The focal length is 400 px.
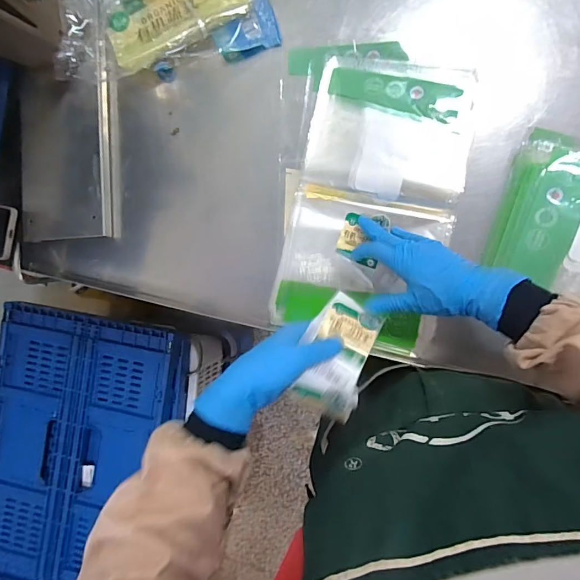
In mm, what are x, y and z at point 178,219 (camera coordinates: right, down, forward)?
(-281, -180, 1011)

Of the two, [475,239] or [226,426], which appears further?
[475,239]

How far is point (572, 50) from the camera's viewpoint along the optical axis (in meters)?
0.483

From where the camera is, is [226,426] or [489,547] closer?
[489,547]

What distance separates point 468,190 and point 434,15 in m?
0.242

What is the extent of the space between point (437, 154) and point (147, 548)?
0.520 m

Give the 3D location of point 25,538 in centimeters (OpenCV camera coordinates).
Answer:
(-56.3, 52.8, 89.1)

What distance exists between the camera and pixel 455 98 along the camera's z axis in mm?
502

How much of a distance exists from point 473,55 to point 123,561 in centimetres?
67.0

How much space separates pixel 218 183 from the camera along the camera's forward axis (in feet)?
3.419

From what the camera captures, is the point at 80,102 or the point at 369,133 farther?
the point at 80,102

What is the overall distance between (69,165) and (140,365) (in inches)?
16.03

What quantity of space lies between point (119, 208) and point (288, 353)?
392 millimetres

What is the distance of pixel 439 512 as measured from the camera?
26.3 centimetres

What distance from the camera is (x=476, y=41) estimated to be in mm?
505

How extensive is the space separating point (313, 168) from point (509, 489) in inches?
16.65

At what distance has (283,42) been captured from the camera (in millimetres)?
557

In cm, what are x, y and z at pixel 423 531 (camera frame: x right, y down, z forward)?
(8.4, 15.1, 25.5)

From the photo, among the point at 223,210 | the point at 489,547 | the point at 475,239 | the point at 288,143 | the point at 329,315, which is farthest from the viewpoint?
the point at 223,210

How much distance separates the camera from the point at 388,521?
26.9cm

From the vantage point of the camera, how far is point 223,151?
99.0 cm

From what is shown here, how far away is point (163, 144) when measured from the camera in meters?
0.918

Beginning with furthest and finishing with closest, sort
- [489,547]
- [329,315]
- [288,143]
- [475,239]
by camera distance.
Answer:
[288,143] → [475,239] → [329,315] → [489,547]
